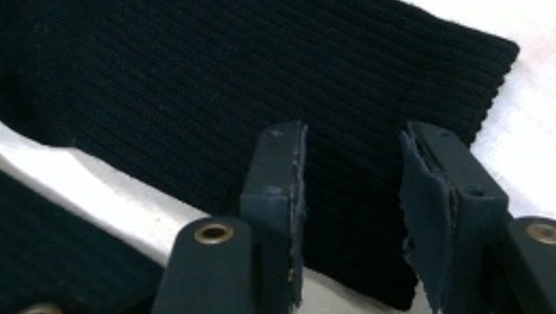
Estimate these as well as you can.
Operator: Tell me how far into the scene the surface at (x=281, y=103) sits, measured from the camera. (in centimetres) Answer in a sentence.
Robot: Seen from the camera, the surface at (x=281, y=103) lies at a depth of 10.4 cm.
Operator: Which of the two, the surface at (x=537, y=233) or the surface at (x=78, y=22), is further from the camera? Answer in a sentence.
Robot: Between the surface at (x=78, y=22) and the surface at (x=537, y=233), the one that lies farther from the camera is the surface at (x=78, y=22).
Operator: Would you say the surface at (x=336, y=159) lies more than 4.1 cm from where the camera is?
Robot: yes
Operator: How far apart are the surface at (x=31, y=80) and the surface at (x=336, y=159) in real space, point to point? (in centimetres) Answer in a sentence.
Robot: Going straight from the surface at (x=31, y=80) to the surface at (x=336, y=159) covers 7.4 cm.
